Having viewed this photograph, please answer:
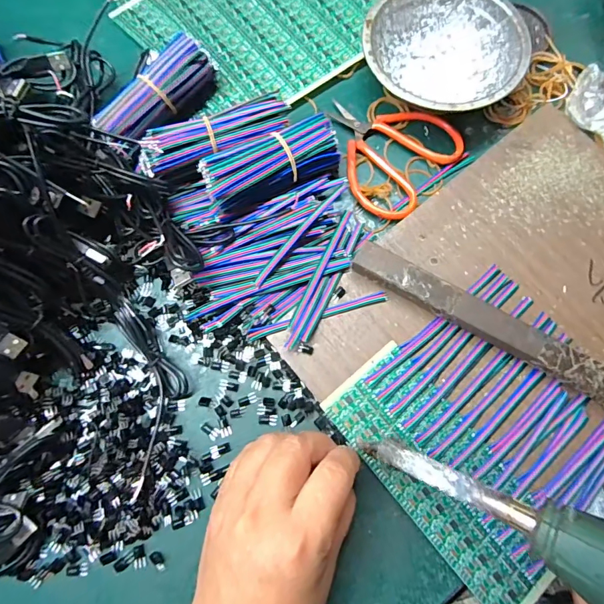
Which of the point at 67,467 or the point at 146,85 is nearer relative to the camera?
the point at 67,467

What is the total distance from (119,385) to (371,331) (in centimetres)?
17.0

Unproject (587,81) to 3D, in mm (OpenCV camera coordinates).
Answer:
(226, -174, 300)

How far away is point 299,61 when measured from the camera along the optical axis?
1.135 ft

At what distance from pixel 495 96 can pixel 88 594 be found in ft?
1.37

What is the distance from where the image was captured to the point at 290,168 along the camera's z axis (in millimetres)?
297

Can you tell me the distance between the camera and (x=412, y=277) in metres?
0.28

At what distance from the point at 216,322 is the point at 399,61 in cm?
26.6

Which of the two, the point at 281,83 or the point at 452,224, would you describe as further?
the point at 281,83

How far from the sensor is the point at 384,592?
0.26 meters

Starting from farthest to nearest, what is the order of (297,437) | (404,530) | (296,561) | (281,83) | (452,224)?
(281,83) > (452,224) > (404,530) > (297,437) > (296,561)

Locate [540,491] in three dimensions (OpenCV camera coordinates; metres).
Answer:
(0.151, 0.119, 0.257)

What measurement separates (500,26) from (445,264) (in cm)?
20.8

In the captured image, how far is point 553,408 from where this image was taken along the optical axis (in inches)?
10.42

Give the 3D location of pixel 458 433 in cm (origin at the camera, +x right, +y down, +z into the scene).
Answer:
(10.2, 8.5, 26.9)

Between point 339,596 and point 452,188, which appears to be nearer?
point 339,596

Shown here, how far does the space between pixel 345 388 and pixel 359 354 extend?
25 millimetres

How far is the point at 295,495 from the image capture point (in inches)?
8.77

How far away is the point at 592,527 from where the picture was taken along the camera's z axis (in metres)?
0.18

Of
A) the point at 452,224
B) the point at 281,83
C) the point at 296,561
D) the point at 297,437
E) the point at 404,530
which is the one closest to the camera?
the point at 296,561

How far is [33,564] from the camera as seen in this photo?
0.896ft

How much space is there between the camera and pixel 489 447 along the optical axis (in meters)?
0.27

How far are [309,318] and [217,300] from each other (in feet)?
0.21
